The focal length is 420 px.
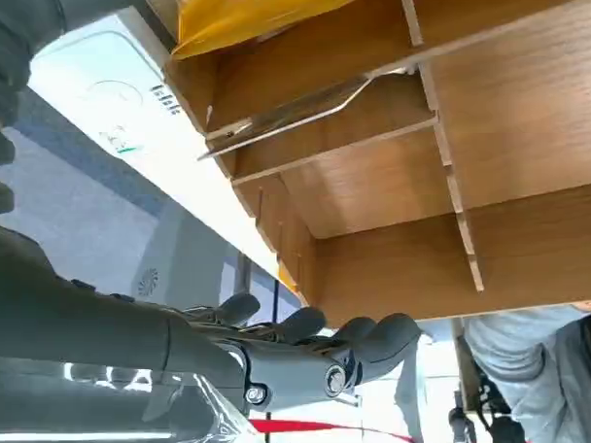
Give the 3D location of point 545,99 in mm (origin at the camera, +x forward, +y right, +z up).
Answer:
(198, 118, 57)

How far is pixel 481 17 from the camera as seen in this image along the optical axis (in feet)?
0.486

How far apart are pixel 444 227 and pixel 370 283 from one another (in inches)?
2.13

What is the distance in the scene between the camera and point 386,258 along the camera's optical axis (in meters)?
0.255

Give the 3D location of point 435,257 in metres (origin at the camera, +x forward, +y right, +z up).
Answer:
(0.241, 0.081, -0.021)

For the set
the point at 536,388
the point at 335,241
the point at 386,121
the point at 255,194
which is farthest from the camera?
the point at 536,388

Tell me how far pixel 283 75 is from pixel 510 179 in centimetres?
13.5

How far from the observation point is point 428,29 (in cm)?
15.6

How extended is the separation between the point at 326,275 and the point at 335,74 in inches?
5.28

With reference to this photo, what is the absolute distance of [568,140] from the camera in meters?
0.209

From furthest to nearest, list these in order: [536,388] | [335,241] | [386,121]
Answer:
[536,388] > [335,241] > [386,121]

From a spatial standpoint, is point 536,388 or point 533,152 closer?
point 533,152

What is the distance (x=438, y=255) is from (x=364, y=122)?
0.330 ft

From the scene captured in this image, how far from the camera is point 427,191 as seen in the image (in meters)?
0.243

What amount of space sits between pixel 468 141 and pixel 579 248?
0.077 meters

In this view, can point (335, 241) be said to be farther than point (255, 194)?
Yes

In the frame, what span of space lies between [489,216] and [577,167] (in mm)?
49

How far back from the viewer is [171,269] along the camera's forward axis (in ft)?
3.848

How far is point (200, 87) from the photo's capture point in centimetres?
19.6

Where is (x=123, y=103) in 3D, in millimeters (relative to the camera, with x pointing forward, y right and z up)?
(247, -101, 70)

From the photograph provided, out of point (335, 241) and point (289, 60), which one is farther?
point (335, 241)

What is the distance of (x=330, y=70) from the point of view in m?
0.174

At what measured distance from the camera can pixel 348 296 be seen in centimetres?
25.4
